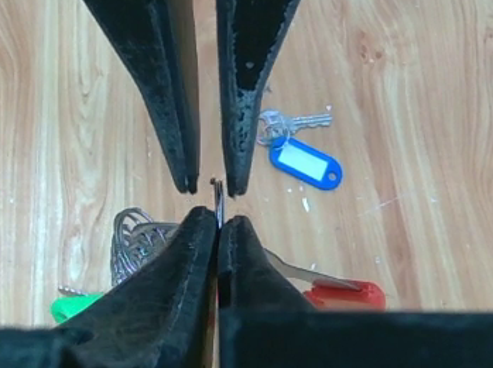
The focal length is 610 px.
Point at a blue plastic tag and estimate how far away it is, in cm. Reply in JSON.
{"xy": [297, 160], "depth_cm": 38.0}
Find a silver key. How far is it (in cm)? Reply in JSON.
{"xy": [277, 124], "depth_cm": 39.0}
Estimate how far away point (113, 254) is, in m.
0.343
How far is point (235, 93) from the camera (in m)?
0.121
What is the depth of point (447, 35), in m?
0.439
